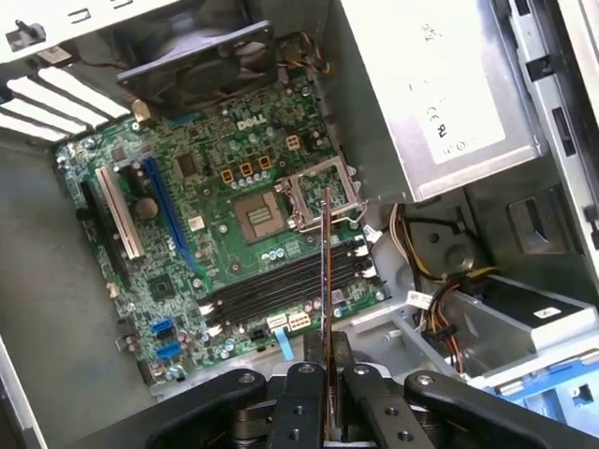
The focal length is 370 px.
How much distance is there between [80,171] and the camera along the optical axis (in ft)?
1.109

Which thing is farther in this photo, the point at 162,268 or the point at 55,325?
the point at 162,268

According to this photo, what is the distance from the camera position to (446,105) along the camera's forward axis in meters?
0.203

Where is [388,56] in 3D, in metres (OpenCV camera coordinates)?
(0.048, -0.094, 0.201)

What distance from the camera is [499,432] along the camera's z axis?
3.32 inches

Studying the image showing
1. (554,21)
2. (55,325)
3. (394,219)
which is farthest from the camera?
(394,219)

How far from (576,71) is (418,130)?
0.084 metres

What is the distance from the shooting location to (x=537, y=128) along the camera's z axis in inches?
7.99

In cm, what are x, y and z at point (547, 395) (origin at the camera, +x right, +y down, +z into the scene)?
(13.8, 9.3, 20.5)

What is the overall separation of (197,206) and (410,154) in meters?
0.211

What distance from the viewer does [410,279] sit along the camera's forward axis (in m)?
0.362

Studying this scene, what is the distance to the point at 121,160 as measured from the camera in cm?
33.8

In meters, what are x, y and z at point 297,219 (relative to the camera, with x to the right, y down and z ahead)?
(-0.003, -0.009, 0.342)

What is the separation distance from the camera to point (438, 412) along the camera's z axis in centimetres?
9.8

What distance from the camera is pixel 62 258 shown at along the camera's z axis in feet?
0.996

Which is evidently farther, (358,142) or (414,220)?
(414,220)

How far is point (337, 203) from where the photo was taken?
1.130ft

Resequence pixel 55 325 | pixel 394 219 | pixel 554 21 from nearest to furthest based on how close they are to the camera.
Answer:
pixel 554 21
pixel 55 325
pixel 394 219

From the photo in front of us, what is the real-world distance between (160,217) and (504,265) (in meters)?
0.314

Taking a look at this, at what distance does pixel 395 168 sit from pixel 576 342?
0.140 m

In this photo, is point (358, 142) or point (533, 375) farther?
point (358, 142)

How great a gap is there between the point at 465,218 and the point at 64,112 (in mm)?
364

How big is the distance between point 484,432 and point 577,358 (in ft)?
0.546
